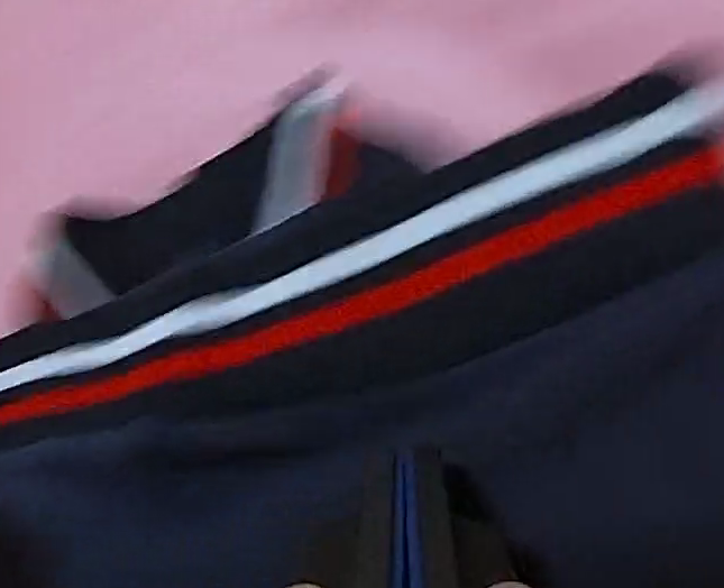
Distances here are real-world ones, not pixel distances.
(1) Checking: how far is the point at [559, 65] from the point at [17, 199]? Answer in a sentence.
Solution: The point at [17, 199] lies at a distance from the point at [559, 65] of about 28.2 centimeters.
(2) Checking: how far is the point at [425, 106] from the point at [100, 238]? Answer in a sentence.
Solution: The point at [100, 238] lies at a distance from the point at [425, 106] of about 11.7 centimeters.
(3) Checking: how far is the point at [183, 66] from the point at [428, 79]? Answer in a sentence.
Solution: The point at [428, 79] lies at a distance from the point at [183, 66] of about 12.9 centimeters.
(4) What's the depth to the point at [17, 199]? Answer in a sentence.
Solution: In this image, the depth of the point at [17, 199] is roughly 32.9 centimeters.
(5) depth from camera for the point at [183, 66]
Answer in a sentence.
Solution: The point at [183, 66] sits 27.6 centimeters from the camera.
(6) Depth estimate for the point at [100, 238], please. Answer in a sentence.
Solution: The point at [100, 238] sits 22.4 centimeters from the camera.
